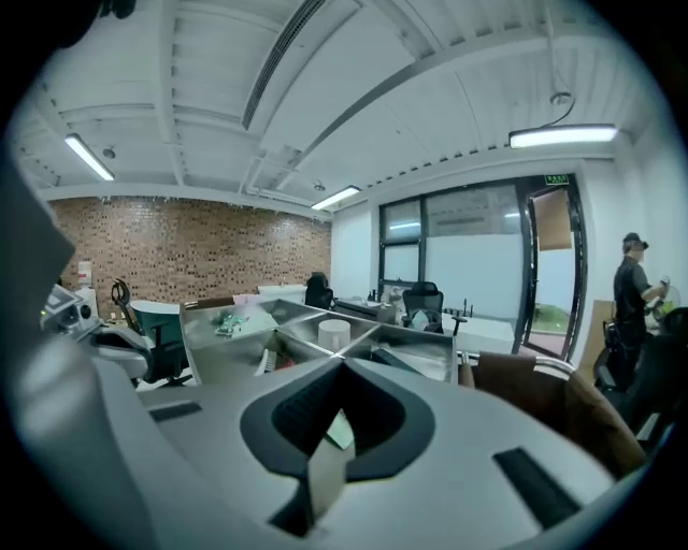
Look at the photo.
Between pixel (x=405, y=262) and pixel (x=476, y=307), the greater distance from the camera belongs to pixel (x=405, y=262).
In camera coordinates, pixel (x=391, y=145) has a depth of 1.82 meters.
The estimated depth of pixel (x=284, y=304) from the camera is 0.76 meters.
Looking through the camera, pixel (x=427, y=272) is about 2.62 meters away.
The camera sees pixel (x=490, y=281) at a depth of 1.88 meters.
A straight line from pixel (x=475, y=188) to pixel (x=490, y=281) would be 1.45 meters long.
